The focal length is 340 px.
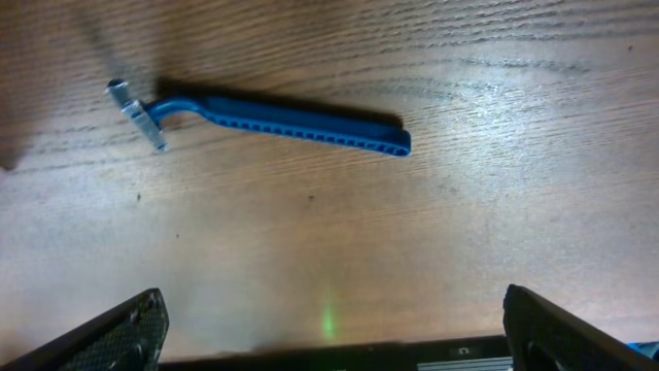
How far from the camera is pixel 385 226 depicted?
206 millimetres

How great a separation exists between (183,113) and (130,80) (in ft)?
0.076

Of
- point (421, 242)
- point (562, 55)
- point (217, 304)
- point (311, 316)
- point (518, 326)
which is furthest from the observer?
point (311, 316)

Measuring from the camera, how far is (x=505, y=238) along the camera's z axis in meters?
0.217

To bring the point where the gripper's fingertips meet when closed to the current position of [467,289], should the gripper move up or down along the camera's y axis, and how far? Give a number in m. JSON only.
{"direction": "down", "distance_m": 0.050}

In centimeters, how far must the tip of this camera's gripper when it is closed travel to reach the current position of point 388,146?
7.7

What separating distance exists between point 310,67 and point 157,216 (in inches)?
5.22

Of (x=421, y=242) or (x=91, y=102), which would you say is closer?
(x=91, y=102)

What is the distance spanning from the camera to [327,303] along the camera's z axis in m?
0.285

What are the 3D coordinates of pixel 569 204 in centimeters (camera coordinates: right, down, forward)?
(14.2, 1.2, 19.3)

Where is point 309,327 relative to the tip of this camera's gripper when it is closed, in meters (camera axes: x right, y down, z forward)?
(-0.016, 0.104, 0.229)

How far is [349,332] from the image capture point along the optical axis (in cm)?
33.6

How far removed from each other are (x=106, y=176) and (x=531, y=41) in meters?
0.204

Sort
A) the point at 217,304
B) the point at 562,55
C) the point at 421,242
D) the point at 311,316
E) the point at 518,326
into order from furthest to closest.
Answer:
the point at 311,316
the point at 217,304
the point at 421,242
the point at 562,55
the point at 518,326

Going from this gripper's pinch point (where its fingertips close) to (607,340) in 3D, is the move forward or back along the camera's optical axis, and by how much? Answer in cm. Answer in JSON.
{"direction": "back", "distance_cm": 3.0}

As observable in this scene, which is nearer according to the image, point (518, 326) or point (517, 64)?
point (518, 326)

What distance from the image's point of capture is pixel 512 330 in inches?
3.55

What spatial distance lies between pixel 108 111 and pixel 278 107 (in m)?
0.075

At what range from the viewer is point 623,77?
0.443ft

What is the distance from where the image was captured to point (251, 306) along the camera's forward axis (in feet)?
0.947

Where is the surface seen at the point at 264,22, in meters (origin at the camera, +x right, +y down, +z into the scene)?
(-0.022, -0.057, 0.118)

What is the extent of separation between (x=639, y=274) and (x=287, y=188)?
281 millimetres

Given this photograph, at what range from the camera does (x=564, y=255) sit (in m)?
0.233

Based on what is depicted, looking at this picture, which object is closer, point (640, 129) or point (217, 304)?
point (640, 129)

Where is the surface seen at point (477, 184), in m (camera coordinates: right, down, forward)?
(0.081, 0.000, 0.180)

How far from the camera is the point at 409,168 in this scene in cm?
17.0

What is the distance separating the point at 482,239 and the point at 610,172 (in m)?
0.077
